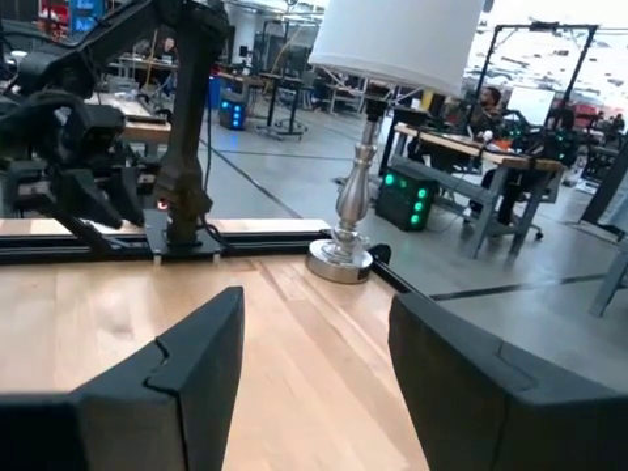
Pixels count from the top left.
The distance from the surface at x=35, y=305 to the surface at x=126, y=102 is 192.5 centimeters.
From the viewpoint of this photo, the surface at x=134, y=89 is 256.0 centimeters away.
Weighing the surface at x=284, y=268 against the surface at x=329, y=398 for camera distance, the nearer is the surface at x=329, y=398.
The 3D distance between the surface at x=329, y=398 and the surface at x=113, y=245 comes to 44.2 centimeters.
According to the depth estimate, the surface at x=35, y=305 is 54.7 centimeters from the camera.
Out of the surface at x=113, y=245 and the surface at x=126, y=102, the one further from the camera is the surface at x=126, y=102.
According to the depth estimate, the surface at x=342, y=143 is 646.3 centimeters from the camera.
